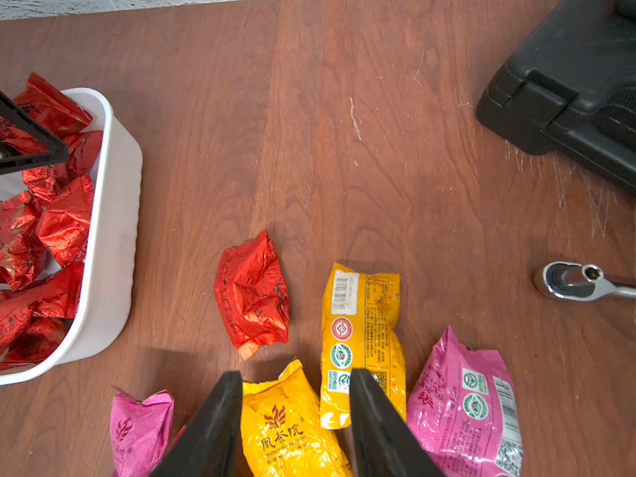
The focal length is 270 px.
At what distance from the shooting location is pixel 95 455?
0.692 ft

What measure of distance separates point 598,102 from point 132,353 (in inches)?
16.10

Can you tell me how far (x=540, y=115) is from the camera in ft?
0.717

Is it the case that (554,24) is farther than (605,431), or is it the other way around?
(554,24)

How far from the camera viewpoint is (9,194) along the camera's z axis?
10.16 inches

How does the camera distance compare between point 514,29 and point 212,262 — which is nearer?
point 212,262

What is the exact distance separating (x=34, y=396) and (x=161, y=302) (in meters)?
0.137

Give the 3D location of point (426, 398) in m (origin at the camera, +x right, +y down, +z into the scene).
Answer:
(0.072, 0.100, 0.187)

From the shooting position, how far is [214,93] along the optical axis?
0.312 metres

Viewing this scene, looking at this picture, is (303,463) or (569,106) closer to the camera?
(303,463)

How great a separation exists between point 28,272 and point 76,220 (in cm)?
6.9

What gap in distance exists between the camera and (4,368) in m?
0.193

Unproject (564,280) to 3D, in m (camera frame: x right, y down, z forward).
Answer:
(0.180, 0.029, 0.210)

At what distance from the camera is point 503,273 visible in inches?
9.10

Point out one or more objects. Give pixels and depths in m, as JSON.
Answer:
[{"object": "ratchet wrench", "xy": [588, 282], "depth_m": 0.191}]

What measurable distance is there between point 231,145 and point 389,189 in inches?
6.81

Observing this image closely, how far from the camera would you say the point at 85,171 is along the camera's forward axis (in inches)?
10.26

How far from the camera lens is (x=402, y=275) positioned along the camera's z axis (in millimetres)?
236
